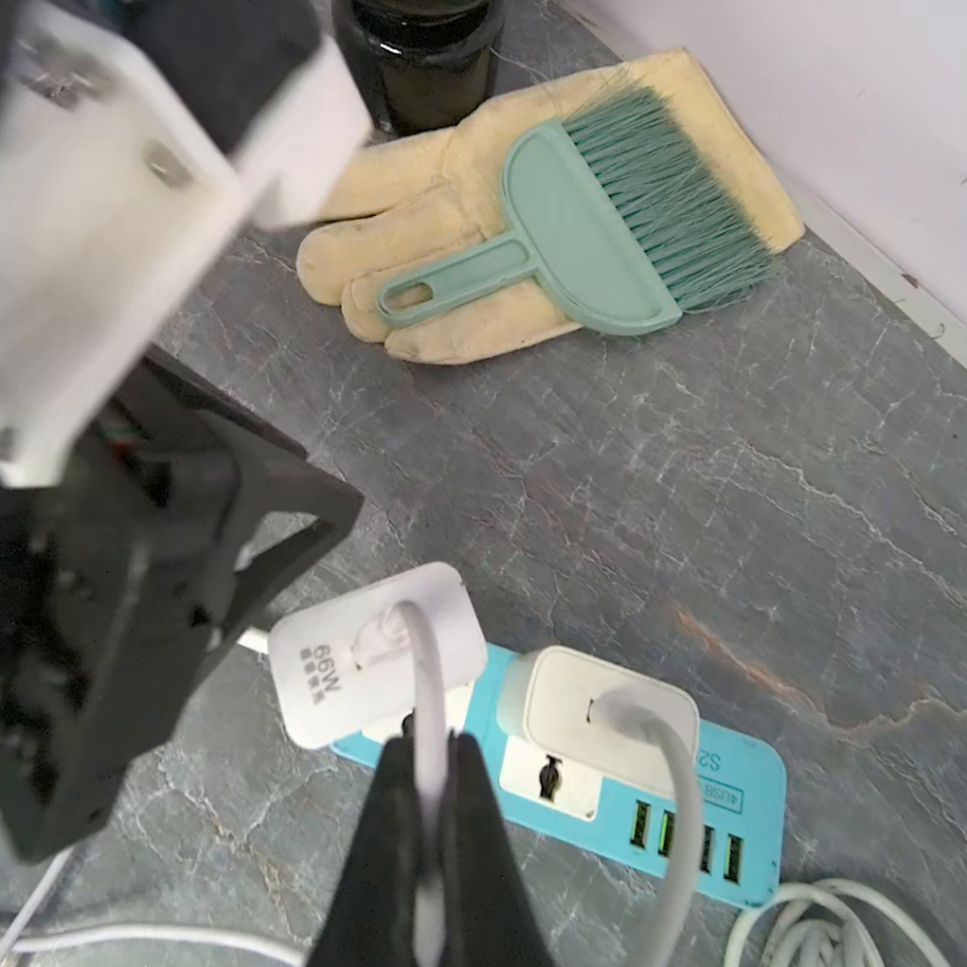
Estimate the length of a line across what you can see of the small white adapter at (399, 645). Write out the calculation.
Actual size ~ 4.5 cm
Edges: (276, 691), (476, 617)
Size in pixels = sqrt((476 - 276)**2 + (691 - 617)**2) = 213 px
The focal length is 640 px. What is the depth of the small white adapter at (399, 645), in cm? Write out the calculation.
Distance from the camera = focal length * actual size / size in pixels = 640 * 4.5 / 213 = 13.5 cm
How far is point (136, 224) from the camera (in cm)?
9.5
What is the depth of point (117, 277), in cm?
9.6
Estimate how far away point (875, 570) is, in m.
0.269
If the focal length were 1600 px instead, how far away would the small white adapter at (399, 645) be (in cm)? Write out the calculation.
Distance from the camera = focal length * actual size / size in pixels = 1600 * 4.5 / 213 = 33.8 cm
